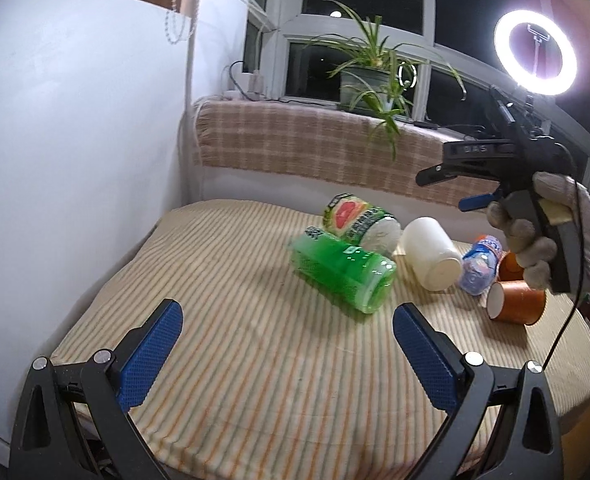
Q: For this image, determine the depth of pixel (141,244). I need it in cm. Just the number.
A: 40.2
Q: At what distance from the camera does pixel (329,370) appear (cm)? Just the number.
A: 21.7
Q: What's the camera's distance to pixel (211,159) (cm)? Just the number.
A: 49.5
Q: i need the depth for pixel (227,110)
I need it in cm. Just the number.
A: 44.2
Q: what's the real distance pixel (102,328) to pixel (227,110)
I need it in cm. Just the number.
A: 43.0
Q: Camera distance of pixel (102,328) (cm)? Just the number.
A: 20.5
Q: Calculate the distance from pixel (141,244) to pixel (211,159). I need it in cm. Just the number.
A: 22.6
